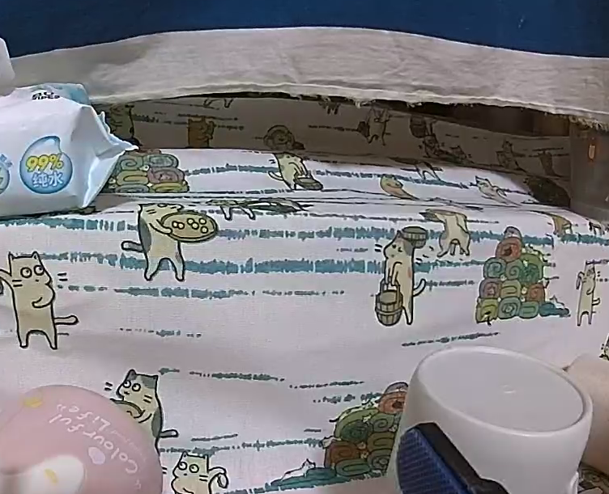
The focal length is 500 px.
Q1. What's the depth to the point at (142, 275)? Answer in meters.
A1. 0.228 m

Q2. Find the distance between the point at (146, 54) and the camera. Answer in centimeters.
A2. 29.3 cm

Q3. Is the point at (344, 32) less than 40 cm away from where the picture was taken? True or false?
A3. true

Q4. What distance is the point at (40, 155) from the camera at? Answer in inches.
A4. 7.7 in

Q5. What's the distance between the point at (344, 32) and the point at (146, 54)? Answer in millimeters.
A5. 128 mm

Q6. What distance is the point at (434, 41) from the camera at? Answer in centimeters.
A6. 31.6 cm

